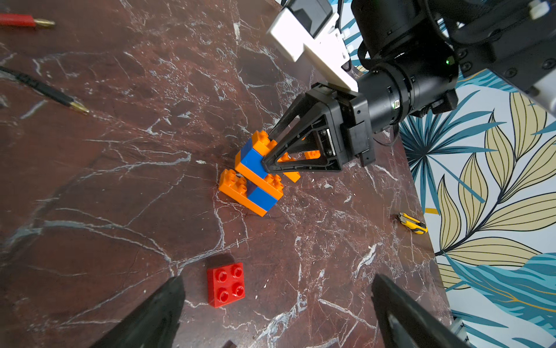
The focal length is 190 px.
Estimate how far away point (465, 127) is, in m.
0.59
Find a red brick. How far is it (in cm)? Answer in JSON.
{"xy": [226, 284], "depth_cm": 19.1}
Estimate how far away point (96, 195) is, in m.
0.17
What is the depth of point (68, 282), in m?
0.14
